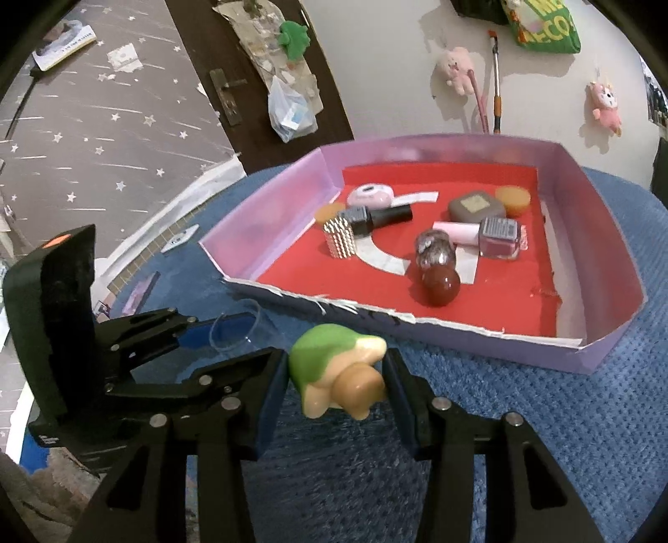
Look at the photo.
Tell me how far it is between the point at (x=154, y=136) and the point at (x=247, y=470). I need it in centimetres. Round it.
83 cm
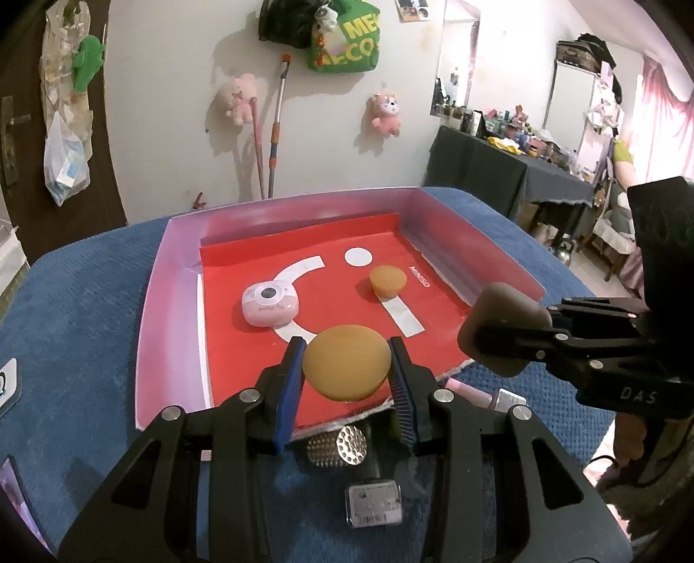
Tell me how far it is between the point at (x=390, y=492) and the point at (x=314, y=227). I need it in centimetres. Round it.
28 cm
